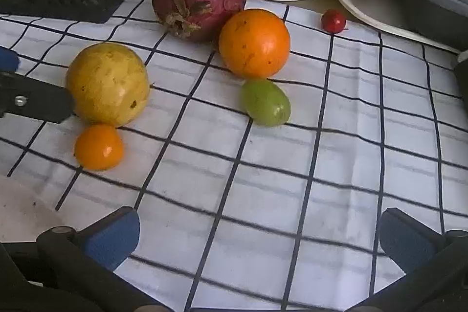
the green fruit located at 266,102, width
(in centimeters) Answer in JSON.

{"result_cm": 3.2}

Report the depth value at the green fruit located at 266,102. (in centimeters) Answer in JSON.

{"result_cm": 23.9}

